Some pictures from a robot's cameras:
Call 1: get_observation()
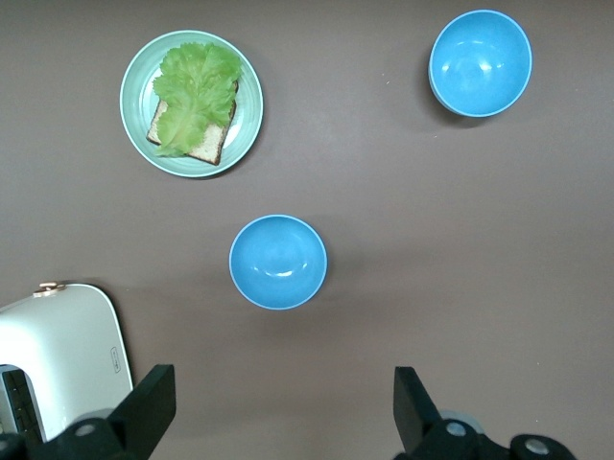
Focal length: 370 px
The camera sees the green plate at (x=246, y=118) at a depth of 21in.
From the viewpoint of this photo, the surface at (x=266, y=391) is 23in away.
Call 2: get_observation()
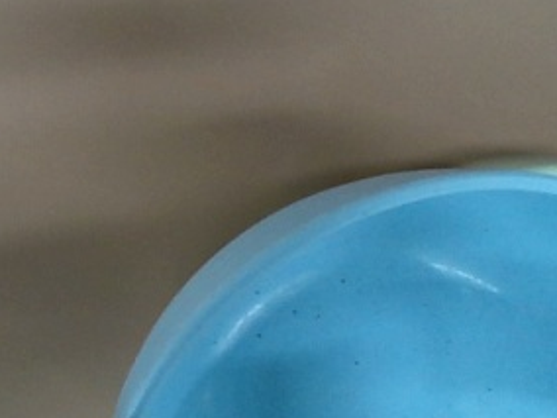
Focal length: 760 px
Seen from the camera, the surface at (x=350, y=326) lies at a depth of 8in.
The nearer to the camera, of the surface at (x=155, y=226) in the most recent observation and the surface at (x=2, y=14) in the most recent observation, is the surface at (x=2, y=14) in the most recent observation.
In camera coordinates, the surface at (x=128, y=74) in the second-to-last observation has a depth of 20in.
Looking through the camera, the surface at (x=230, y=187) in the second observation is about 11in away.
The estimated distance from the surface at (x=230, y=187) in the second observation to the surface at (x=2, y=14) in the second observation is 4in.
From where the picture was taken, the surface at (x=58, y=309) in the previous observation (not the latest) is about 19in away.
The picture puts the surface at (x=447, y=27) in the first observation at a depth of 19in.
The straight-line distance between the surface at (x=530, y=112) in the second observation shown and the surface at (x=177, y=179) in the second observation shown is 5in.
